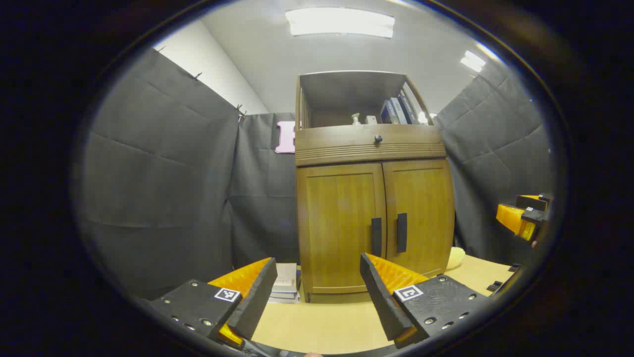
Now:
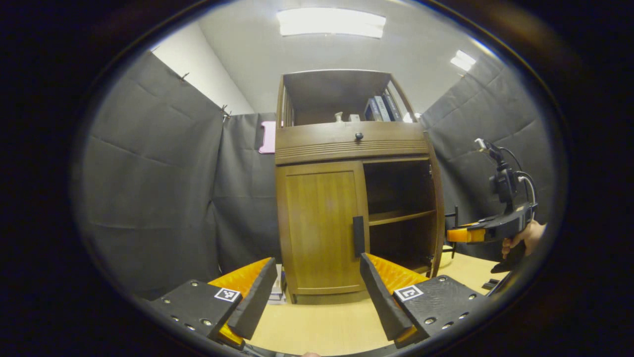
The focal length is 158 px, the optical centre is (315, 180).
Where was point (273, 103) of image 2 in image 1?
[289, 104]
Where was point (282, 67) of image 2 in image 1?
[297, 67]
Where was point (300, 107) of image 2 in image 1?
[317, 108]
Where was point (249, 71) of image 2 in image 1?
[263, 71]
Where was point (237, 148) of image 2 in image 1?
[252, 147]
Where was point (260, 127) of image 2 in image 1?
[276, 127]
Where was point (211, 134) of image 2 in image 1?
[226, 133]
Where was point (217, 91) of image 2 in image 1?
[231, 91]
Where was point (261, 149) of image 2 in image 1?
[278, 149]
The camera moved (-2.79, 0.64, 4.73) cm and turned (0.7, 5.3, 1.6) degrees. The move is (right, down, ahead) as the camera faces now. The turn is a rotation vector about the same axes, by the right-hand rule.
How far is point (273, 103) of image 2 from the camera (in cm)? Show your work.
Same point in image 1: (289, 104)
Lens distortion: too large to triangulate
Estimated depth: about 247.2 cm
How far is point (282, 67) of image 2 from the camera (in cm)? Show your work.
Same point in image 1: (297, 67)
Lens distortion: too large to triangulate
Estimated depth: about 169.9 cm
